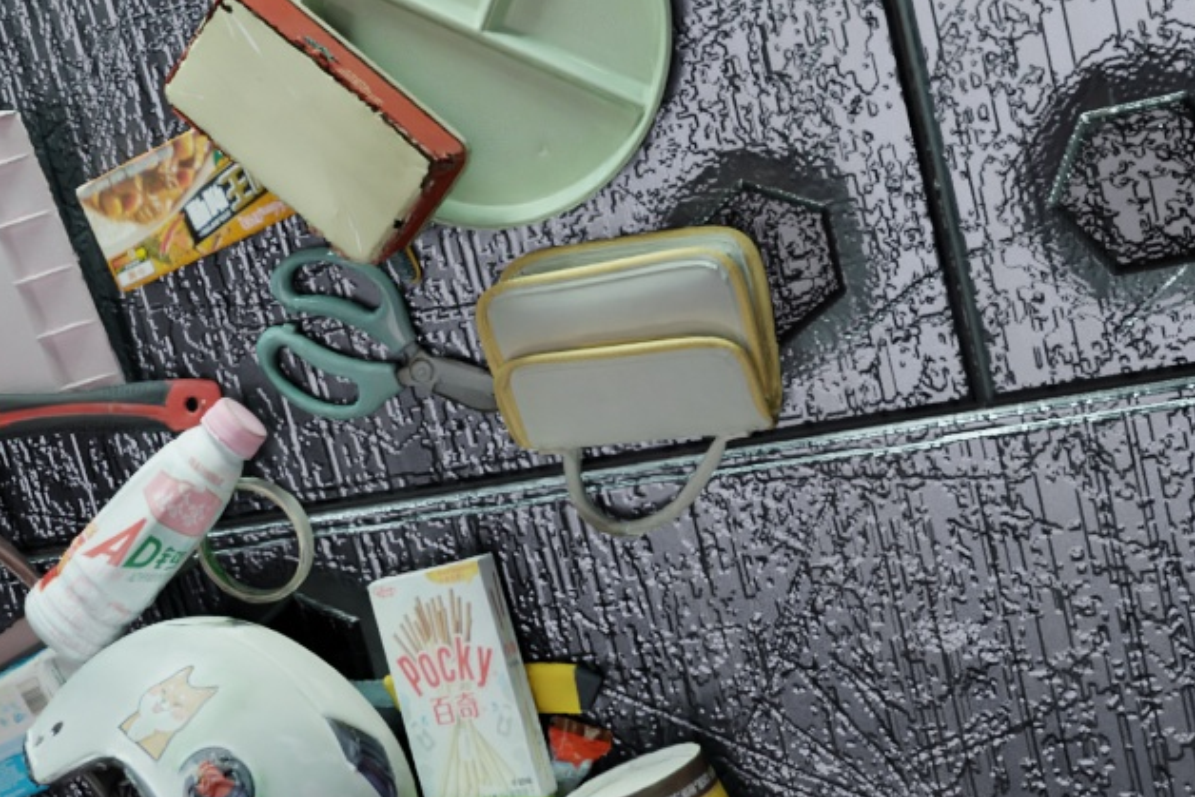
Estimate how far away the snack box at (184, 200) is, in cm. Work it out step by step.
Edges: (114, 281), (281, 200)
Physical size across the line of sight ≈ 11.8 cm
Size in the image = sqrt((281 - 114)^2 + (281 - 200)^2) = 186 px
Focal length ≈ 1750 px
Depth = focal length * physical size / size in the image = 1750 * 11.8 / 186 = 111.0 cm
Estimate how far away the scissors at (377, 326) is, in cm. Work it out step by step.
Edges: (321, 246), (488, 412)
Physical size across the line of sight ≈ 14.7 cm
Size in the image = sqrt((488 - 321)^2 + (412 - 246)^2) = 235 px
Depth = focal length * physical size / size in the image = 1750 * 14.7 / 235 = 109.5 cm
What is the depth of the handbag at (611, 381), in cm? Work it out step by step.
Edges: (628, 235), (628, 536)
Physical size across the line of sight ≈ 17.5 cm
Size in the image = 536 - 235 = 301 px
Depth = focal length * physical size / size in the image = 1750 * 17.5 / 301 = 101.7 cm
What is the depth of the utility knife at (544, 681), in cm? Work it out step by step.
Edges: (352, 683), (602, 681)
Physical size across the line of sight ≈ 16.3 cm
Size in the image = sqrt((602 - 352)^2 + (683 - 681)^2) = 250 px
Depth = focal length * physical size / size in the image = 1750 * 16.3 / 250 = 114.1 cm
